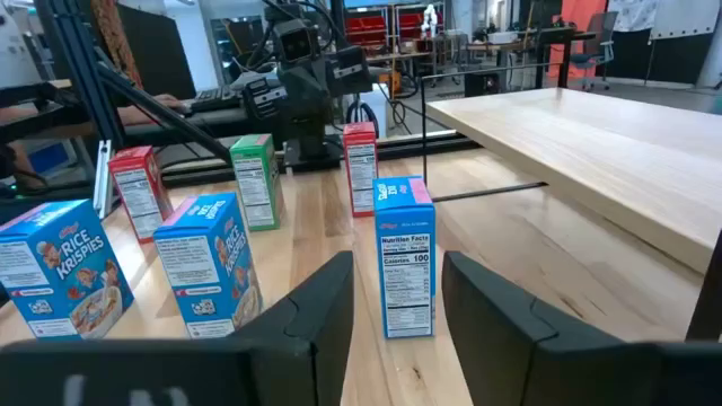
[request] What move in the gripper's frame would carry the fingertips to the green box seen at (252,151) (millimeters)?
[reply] 159 mm left, 46 mm down, 373 mm forward
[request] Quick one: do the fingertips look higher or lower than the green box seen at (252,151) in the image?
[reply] lower
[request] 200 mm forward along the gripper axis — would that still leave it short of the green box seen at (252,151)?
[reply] yep
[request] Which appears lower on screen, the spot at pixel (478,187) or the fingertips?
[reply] the fingertips
